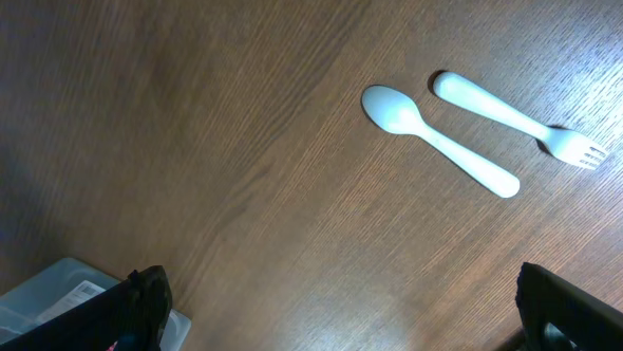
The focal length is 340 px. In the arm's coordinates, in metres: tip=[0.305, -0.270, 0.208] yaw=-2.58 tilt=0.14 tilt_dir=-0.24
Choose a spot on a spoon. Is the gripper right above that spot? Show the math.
Spoon: at (391, 108)
Where the gripper would land: (360, 120)
Gap right in the image ≈ 0.025 m
Gap up in the image ≈ 0.013 m
Image right, in the arm's axes = (cos(yaw), sin(yaw)) = (cos(-2.58), sin(-2.58)) = (-0.846, -0.533)
Image up, in the arm's axes = (-sin(yaw), cos(yaw)) = (0.533, -0.846)
Move = gap right · image right + gap up · image up = 0.025 · (-0.846, -0.533) + 0.013 · (0.533, -0.846) = (-0.014, -0.024) m
Target = tip + move = (0.305, -0.270) + (-0.014, -0.024) = (0.291, -0.294) m
Distance to move = √((-0.014)² + (-0.024)²) = 0.028 m
Lined up (within 0.02 m)? 0.028 ≥ 0.02, so no
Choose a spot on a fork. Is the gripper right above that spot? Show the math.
Fork: at (571, 146)
Where the gripper would land: (360, 120)
Gap right in the image ≈ 0.172 m
Gap up in the image ≈ -0.015 m
Image right, in the arm's axes = (cos(yaw), sin(yaw)) = (cos(-2.58), sin(-2.58)) = (-0.846, -0.533)
Image up, in the arm's axes = (-sin(yaw), cos(yaw)) = (0.533, -0.846)
Move = gap right · image right + gap up · image up = 0.172 · (-0.846, -0.533) + (-0.015) · (0.533, -0.846) = (-0.154, -0.079) m
Target = tip + move = (0.305, -0.270) + (-0.154, -0.079) = (0.151, -0.349) m
Distance to move = √((-0.154)² + (-0.079)²) = 0.173 m
Lined up (within 0.02 m)? 0.173 ≥ 0.02, so no
